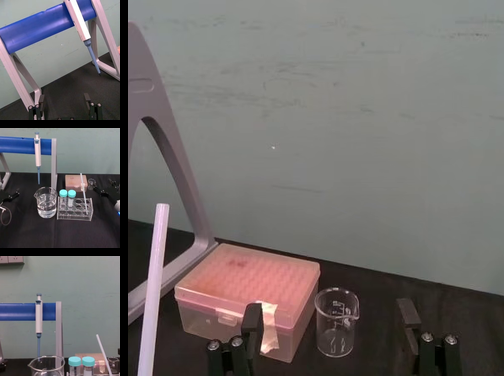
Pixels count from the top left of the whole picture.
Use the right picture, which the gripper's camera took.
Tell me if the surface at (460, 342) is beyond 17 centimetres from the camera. Yes
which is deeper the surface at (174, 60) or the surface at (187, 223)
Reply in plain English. It would be the surface at (187, 223).
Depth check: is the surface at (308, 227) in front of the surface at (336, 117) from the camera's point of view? No
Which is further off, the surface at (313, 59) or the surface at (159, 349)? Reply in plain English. The surface at (313, 59) is deeper.
